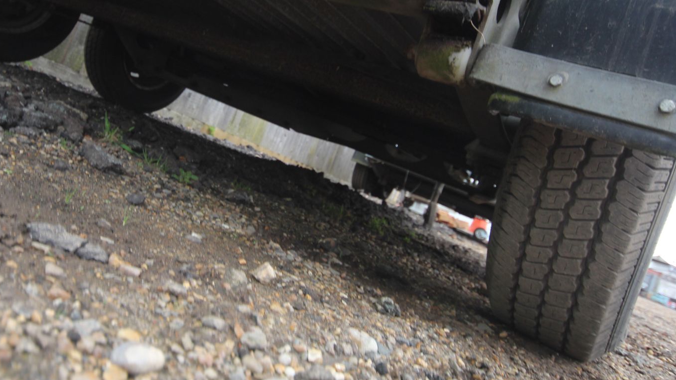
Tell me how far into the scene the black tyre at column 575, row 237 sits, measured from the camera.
110.9cm
